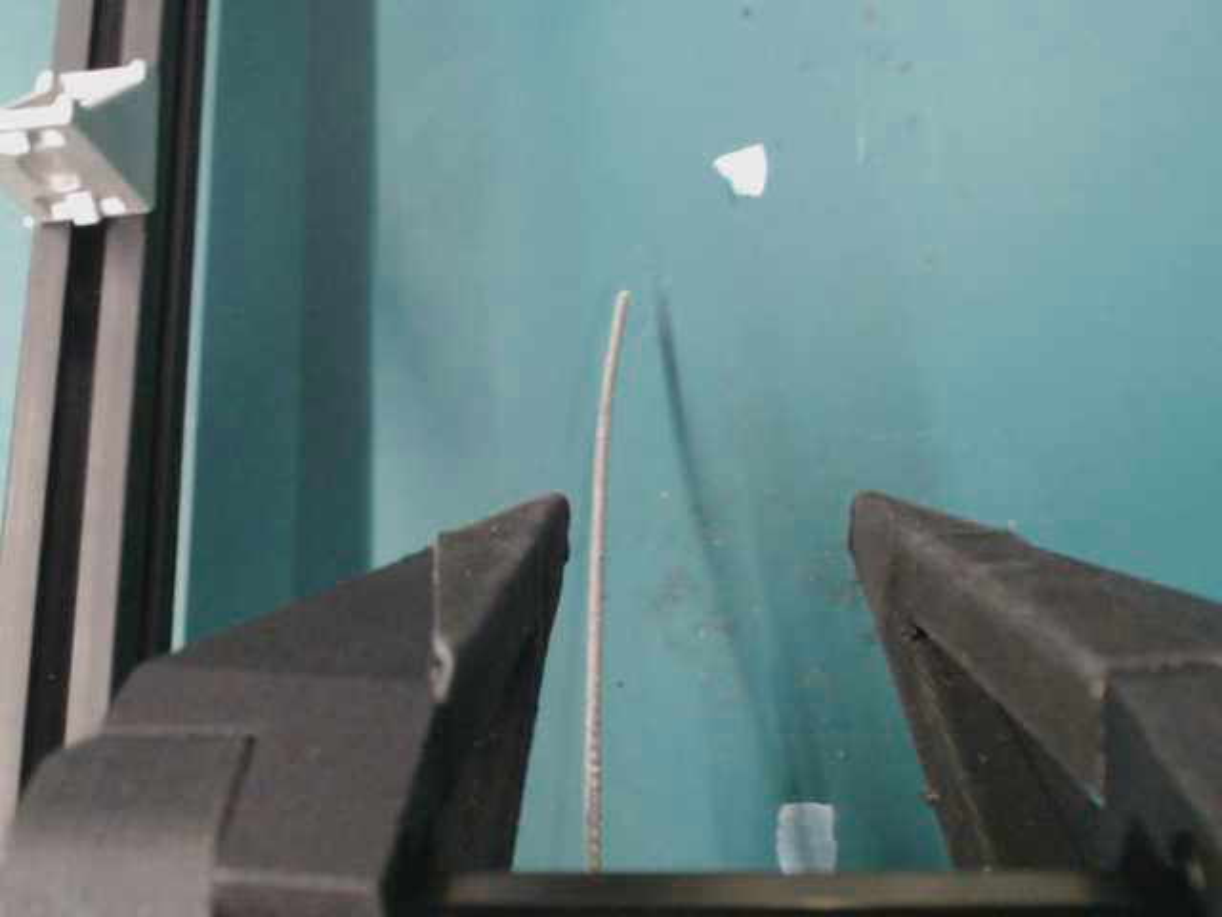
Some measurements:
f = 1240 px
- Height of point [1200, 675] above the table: 0.135 m.
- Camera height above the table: 0.210 m.
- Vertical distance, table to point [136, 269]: 0.037 m.
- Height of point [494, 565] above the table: 0.118 m.
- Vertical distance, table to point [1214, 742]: 0.140 m.
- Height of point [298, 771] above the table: 0.146 m.
